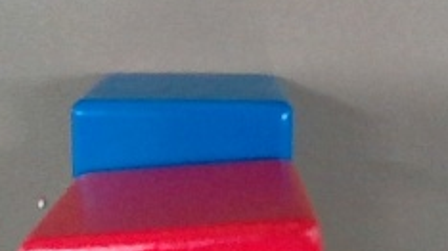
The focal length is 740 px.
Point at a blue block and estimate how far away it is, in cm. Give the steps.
Position in the image: (136, 119)
Edges: (72, 127), (291, 111)
Span in the image = √((291 - 72)² + (127 - 111)²) = 220 px
Real span ≈ 4.9 cm
Distance = focal length × real span / span in the image = 740 × 4.9 / 220 = 16.5 cm
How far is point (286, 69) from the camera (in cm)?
21.2
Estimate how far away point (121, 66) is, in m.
0.211
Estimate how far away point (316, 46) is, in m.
0.211
